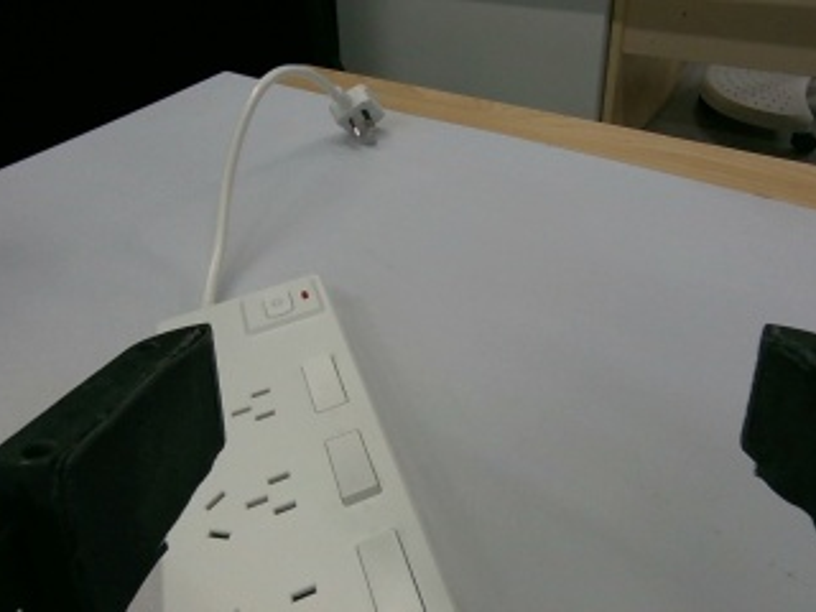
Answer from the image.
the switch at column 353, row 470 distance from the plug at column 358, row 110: 12 in.
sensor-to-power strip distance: 7 in.
